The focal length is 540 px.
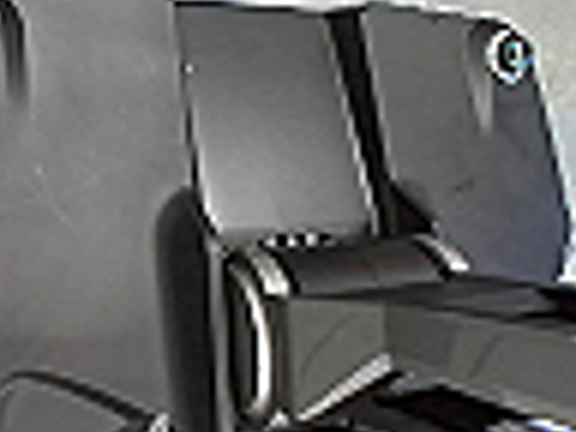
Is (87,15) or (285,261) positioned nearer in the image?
(285,261)

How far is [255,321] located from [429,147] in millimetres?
285

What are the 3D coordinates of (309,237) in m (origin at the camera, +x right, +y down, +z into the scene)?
(0.018, 0.019, 0.502)

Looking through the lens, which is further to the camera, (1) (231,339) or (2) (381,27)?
(2) (381,27)

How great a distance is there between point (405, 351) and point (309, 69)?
36.5cm

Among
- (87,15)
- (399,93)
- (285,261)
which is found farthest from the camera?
(399,93)

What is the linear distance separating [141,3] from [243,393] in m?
0.33

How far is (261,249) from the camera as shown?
39.1cm

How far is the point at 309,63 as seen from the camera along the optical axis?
0.56 meters

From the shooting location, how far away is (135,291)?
40.5cm

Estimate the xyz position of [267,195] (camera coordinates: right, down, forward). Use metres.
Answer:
(-0.020, -0.020, 0.502)

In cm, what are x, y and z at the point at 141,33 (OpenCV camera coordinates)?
(-12.4, -15.5, 44.5)

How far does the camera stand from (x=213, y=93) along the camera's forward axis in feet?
1.66

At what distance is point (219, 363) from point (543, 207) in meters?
0.41

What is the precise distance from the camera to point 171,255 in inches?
16.36

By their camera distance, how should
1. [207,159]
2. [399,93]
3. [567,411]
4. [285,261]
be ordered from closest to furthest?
[567,411] < [285,261] < [207,159] < [399,93]

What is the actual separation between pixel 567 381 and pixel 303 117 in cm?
37.7

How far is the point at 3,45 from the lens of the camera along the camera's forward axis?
395mm

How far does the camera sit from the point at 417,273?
40.8 centimetres

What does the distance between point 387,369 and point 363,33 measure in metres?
0.37

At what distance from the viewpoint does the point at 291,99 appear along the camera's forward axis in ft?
1.77

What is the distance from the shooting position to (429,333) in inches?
9.94

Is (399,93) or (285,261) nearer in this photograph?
(285,261)
